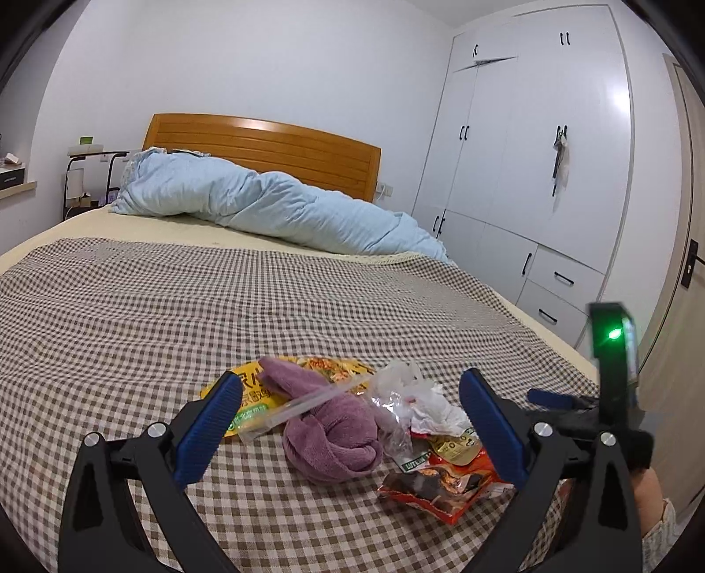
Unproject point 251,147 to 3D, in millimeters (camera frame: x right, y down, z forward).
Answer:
(-678, -1027, 1571)

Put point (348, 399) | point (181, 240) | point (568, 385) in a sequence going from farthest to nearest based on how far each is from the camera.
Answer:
1. point (181, 240)
2. point (568, 385)
3. point (348, 399)

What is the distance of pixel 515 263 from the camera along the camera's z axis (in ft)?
4.25

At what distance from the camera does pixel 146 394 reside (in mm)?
198

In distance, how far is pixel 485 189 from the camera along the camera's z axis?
1.49 m

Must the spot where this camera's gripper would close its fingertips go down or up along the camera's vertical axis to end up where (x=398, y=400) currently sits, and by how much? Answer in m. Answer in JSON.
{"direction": "down", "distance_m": 0.060}

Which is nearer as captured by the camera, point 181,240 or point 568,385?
point 568,385

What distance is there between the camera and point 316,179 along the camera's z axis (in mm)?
1820

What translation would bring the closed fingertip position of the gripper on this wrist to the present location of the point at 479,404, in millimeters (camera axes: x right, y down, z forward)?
(49, 6, -42)

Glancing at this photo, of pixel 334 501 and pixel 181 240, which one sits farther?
pixel 181 240

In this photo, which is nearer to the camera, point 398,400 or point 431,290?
point 398,400

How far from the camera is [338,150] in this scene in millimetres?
1789

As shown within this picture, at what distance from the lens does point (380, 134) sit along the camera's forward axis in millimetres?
1880

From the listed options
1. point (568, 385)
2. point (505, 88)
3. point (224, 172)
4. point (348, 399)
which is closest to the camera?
point (348, 399)

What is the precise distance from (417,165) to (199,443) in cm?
243.0

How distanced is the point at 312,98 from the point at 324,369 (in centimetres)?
203.8

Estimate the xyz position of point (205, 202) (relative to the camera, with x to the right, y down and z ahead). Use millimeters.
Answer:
(-544, -358, 876)

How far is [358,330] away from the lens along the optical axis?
0.46 metres

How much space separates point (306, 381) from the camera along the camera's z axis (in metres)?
0.22

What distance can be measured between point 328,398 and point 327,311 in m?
0.29

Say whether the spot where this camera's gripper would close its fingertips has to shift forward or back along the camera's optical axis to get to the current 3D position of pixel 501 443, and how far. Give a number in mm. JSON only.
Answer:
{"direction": "back", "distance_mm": 62}

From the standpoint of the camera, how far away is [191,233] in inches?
30.68

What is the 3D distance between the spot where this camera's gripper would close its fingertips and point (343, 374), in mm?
171

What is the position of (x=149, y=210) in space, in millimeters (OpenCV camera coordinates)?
(-821, -355, 842)

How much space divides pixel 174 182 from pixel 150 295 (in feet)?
2.42

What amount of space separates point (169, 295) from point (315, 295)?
288mm

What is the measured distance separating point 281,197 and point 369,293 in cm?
45.8
